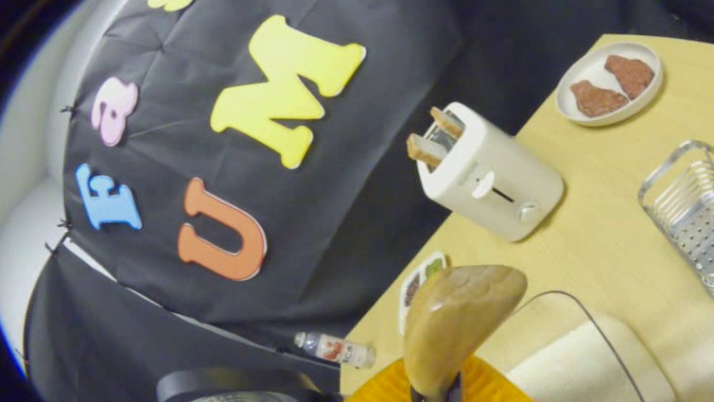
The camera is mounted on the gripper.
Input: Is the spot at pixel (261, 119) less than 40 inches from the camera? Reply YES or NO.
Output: YES
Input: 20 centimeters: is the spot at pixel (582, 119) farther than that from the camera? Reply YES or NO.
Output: YES
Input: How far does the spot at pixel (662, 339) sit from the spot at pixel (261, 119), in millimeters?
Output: 845 millimeters
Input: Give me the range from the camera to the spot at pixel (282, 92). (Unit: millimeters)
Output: 681 millimeters
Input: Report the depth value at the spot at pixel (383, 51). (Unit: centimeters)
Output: 59.9 centimeters
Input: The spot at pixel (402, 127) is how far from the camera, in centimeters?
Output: 66.1 centimeters
